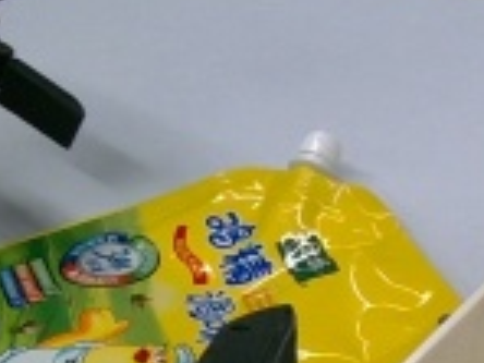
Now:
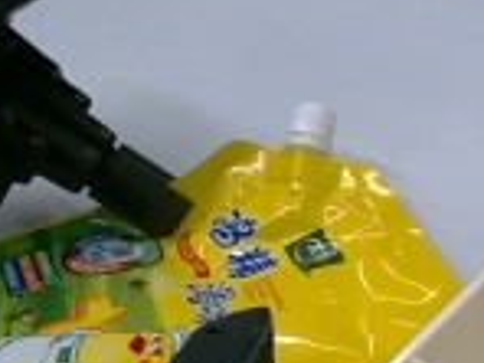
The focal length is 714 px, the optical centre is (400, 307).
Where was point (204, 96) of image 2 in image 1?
[202, 108]
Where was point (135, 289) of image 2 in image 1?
[137, 304]
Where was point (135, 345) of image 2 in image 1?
[140, 356]
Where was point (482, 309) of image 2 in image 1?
[475, 327]
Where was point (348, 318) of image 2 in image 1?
[344, 325]
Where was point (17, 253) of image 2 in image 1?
[13, 262]
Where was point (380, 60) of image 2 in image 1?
[376, 75]
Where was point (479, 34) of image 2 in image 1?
[472, 51]
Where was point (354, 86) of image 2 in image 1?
[350, 101]
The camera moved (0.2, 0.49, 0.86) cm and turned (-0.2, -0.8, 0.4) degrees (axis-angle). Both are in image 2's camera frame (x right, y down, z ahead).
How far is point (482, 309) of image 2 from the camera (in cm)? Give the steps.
Match in image 1: (475, 327)
Lens distortion: small
Without the rotation = (475, 327) rotated by (0.2, 0.8, -0.4) degrees = (485, 324)
Shift in y = 324 - 309 = 15 px
Pixels from centre = 324 - 307 = 17 px
Depth = (focal length · move down - pixels from centre · move ahead) / shift = (714 · 0.49 - 17 · 0.86) / 15 = (349.86 - 14.62) / 15 = 335.24 / 15 = 22.3 cm
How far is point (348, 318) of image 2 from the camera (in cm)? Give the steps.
Match in image 1: (344, 325)
Lens distortion: small
Without the rotation = (344, 325) rotated by (0.2, 0.8, -0.4) degrees = (354, 323)
Shift in x = 354 - 348 = 6 px, too small to triangulate
Depth ≈ 27.2 cm
